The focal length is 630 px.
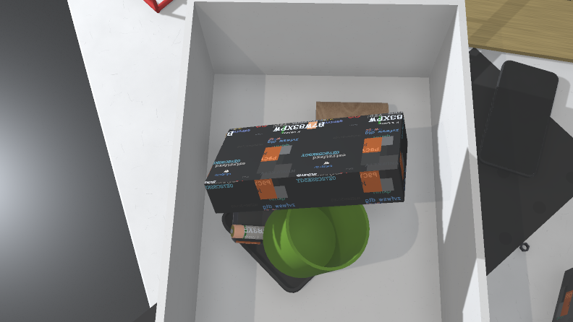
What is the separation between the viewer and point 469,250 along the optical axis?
0.606 m

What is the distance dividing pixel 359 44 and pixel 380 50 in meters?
0.029

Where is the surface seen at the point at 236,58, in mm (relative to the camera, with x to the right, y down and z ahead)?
(-64, -130, 801)

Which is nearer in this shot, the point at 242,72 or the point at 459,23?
the point at 459,23

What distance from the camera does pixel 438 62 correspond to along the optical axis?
2.541 ft

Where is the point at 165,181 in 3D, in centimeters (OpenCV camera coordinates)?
(-15.3, 2.6, 79.5)

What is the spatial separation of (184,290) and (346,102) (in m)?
0.309

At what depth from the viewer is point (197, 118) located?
718mm

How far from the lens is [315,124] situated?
0.627 m

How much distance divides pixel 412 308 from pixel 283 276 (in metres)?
0.154

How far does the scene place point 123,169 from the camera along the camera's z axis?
31.57 inches

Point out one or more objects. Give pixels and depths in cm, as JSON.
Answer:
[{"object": "mug", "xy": [315, 239], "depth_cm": 69.2}, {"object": "battery", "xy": [247, 232], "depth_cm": 67.5}, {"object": "box", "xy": [311, 164], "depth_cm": 57.1}]

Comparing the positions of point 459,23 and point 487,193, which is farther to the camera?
point 487,193

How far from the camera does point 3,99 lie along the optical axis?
1541 mm

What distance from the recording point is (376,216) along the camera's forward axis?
76.9cm

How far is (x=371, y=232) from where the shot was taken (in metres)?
0.762

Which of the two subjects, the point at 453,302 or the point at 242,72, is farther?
the point at 242,72

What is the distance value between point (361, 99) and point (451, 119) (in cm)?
15.8
